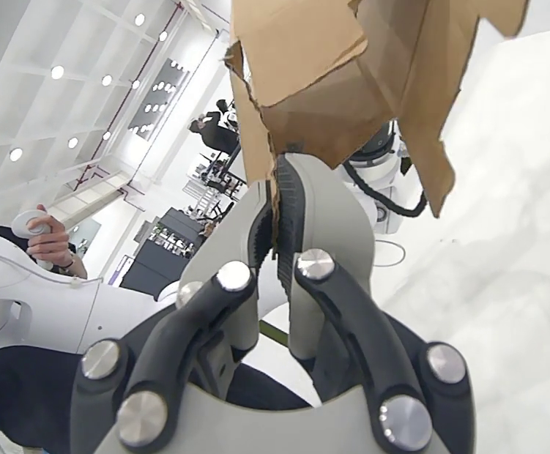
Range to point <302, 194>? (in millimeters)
about 101 mm

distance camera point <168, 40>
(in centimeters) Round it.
about 568 cm

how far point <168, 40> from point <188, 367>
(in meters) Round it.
about 6.72 m

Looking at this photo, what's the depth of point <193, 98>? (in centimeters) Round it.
about 581 cm

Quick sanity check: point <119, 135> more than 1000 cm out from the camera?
no

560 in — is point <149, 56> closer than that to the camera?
yes

